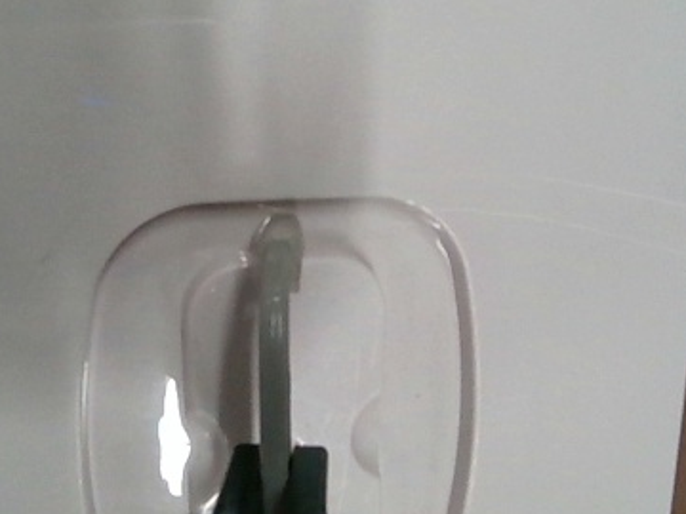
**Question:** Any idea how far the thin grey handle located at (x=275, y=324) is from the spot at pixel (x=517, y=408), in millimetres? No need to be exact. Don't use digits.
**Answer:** ninety-one millimetres

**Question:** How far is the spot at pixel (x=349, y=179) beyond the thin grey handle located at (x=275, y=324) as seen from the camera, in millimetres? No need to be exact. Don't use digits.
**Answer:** twenty-eight millimetres

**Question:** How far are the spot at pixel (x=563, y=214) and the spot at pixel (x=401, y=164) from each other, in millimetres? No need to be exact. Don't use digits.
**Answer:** forty-eight millimetres

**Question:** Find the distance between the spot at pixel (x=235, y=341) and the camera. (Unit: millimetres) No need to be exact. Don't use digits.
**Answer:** one hundred ninety millimetres

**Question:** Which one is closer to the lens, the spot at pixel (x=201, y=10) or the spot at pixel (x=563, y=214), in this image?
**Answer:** the spot at pixel (x=201, y=10)

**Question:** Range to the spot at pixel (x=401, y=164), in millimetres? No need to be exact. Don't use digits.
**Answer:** one hundred ninety-two millimetres

